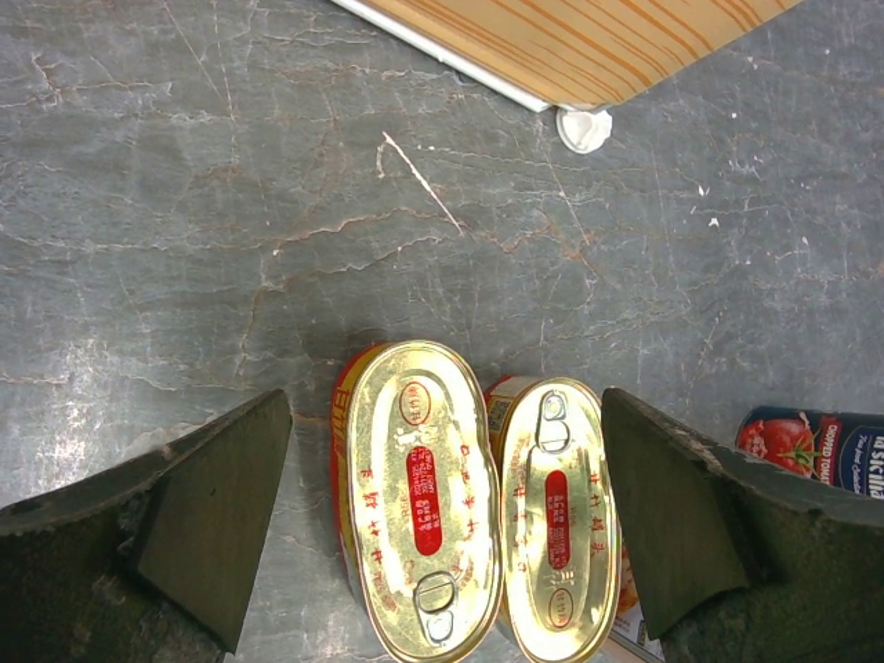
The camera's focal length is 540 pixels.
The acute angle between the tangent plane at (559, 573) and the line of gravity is 89 deg.
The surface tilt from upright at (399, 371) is 76 deg.
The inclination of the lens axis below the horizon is 65 deg.
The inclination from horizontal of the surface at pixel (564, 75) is 89 deg.
